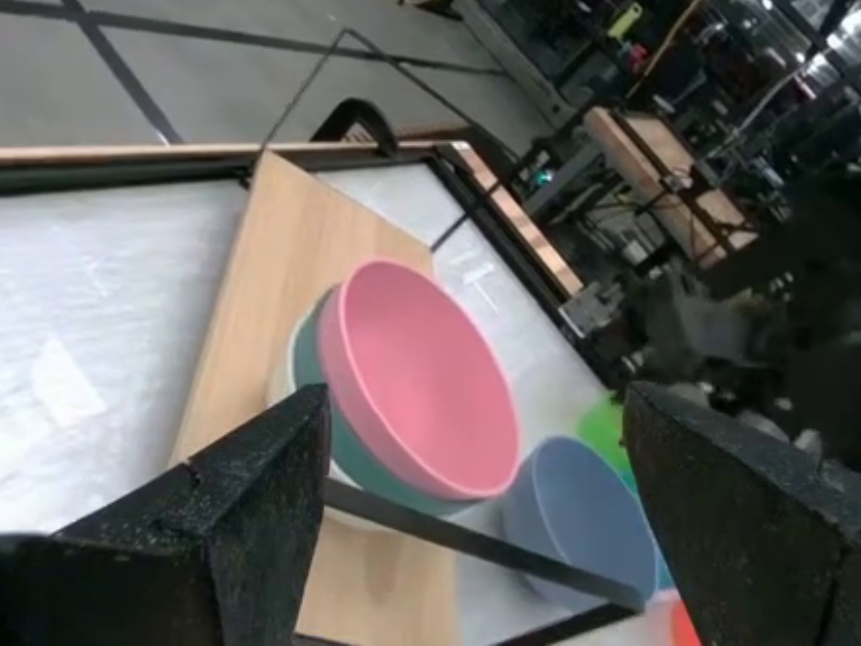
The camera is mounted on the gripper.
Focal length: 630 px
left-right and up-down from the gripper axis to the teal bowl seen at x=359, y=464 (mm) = 42 to the left, then 125 down
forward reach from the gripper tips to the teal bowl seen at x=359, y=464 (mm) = 166
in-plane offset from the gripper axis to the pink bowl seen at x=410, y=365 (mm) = 19 to the left, then 117 down
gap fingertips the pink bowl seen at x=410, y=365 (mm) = 287
